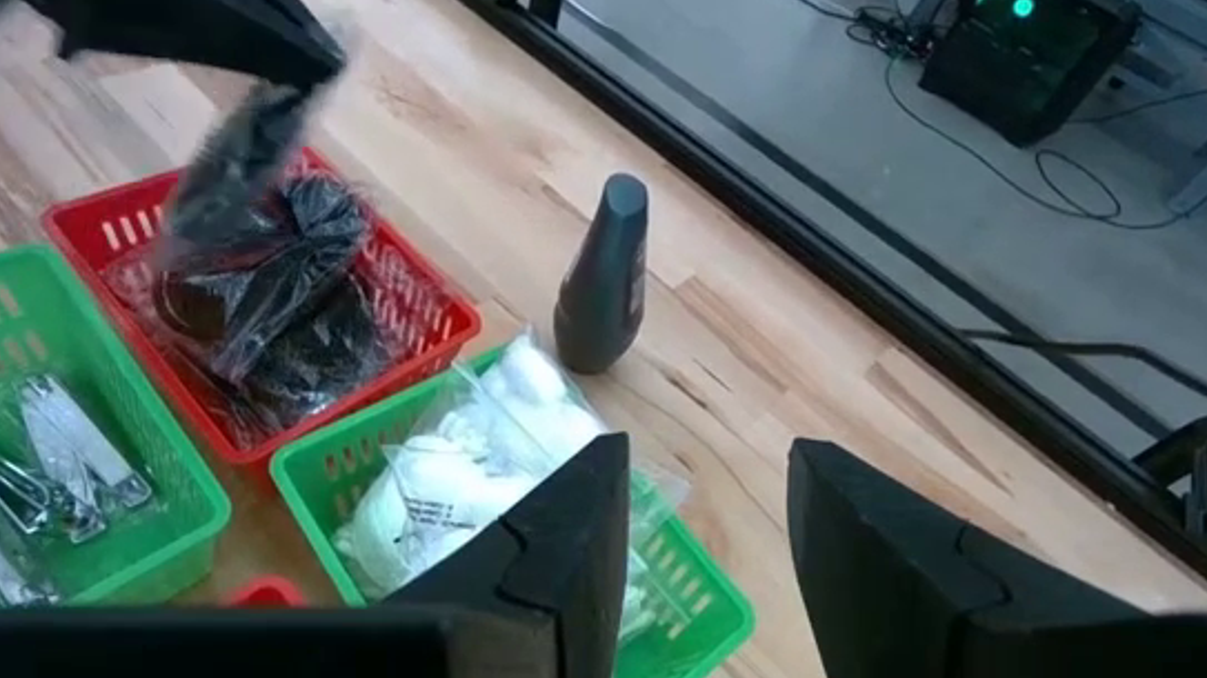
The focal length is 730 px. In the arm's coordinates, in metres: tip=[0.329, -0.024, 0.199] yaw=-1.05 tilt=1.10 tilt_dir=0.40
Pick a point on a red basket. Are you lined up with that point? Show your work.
Red basket: at (98, 225)
Going straight down, the gripper lands: below the picture
Offset right in the picture ≈ -0.216 m
Offset up in the picture ≈ 0.183 m
Picture right, in the arm's axes = (cos(yaw), sin(yaw)) = (cos(-1.05), sin(-1.05)) = (0.498, -0.867)
Picture up, in the arm's axes = (-sin(yaw), cos(yaw)) = (0.867, 0.498)
Move = offset right · picture right + offset up · picture up = -0.216 · (0.498, -0.867) + 0.183 · (0.867, 0.498) = (0.051, 0.278) m
Goal = tip + move = (0.329, -0.024) + (0.051, 0.278) = (0.380, 0.254) m
Distance to move = √(0.051² + 0.278²) = 0.283 m
Lined up (within 0.02 m)? 0.283 ≥ 0.02, so no
